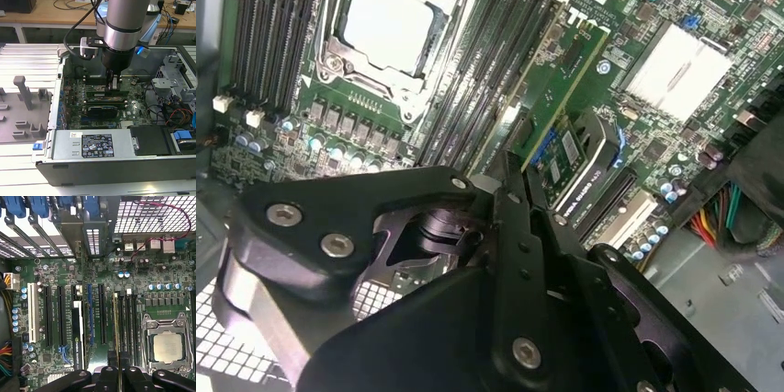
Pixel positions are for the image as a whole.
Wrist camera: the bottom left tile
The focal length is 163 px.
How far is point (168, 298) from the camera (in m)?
0.250
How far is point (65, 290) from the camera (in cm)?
24.8
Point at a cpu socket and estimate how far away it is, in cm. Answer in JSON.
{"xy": [166, 346], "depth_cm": 24.2}
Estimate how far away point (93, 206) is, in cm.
13.1
